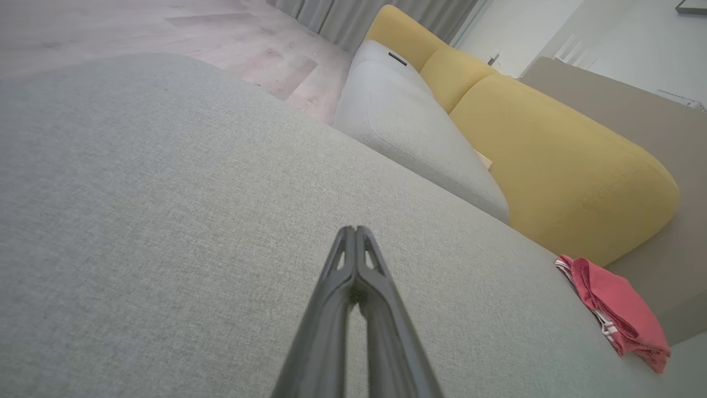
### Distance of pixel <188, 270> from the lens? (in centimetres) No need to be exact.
Around 17cm.

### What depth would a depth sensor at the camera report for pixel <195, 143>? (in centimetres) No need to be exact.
Around 25cm.

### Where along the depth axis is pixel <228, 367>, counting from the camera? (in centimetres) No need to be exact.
Around 15cm.

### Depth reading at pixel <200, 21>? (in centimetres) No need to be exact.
Roughly 153cm.

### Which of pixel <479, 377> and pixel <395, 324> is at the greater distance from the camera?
I'd go with pixel <479, 377>.

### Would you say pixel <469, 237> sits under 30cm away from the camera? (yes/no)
No

